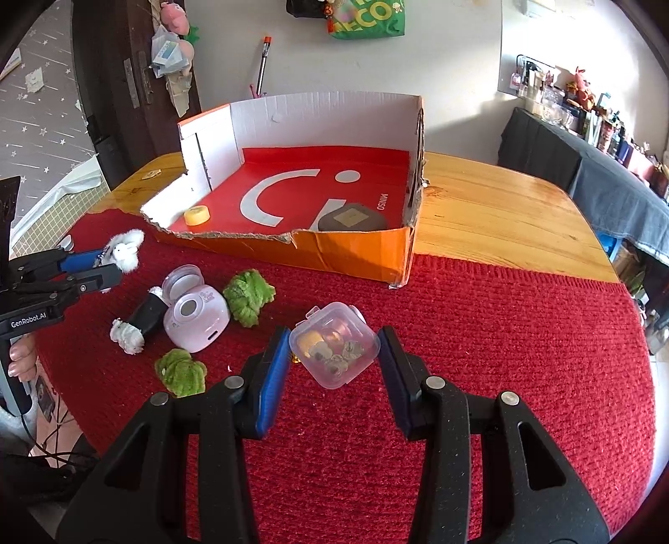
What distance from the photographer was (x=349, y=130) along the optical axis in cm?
32.4

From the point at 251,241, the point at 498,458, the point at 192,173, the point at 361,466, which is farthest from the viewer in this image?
the point at 192,173

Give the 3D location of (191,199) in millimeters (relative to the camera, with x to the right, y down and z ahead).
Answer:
(-194, -106, 314)

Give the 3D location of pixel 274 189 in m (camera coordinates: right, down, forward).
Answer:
(-0.072, -0.114, 0.327)

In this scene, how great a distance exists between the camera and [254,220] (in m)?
0.282

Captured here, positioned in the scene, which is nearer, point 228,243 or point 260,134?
point 228,243

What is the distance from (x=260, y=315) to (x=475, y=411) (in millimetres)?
165

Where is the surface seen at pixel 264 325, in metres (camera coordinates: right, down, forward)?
(-0.049, 0.038, 0.189)

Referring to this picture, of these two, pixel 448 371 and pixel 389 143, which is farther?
pixel 389 143

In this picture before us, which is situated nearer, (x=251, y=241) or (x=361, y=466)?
(x=361, y=466)

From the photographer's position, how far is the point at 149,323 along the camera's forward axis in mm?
175

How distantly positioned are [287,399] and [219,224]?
8.62 inches

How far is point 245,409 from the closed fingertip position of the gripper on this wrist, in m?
0.068

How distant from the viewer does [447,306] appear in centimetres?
19.1

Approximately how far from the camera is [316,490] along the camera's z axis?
110mm

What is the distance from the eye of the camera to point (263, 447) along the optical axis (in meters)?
0.129

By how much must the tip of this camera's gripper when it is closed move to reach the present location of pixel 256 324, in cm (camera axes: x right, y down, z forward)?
(-5.6, 0.1, 5.9)

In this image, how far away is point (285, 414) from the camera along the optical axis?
0.145 meters

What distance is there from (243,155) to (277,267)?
268 millimetres

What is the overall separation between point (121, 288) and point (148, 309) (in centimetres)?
9.1

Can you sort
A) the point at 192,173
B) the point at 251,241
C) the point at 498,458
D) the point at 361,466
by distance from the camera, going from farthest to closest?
the point at 192,173 → the point at 251,241 → the point at 361,466 → the point at 498,458

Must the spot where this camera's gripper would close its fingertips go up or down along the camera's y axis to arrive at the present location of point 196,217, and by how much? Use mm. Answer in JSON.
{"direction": "up", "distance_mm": 107}

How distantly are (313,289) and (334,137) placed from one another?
0.814 ft

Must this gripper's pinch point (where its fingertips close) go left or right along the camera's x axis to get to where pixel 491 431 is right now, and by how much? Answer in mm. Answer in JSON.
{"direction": "right", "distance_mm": 48}

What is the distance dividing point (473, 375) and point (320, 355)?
0.119 m

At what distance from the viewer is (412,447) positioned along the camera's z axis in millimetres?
126

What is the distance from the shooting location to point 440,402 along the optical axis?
0.209 feet
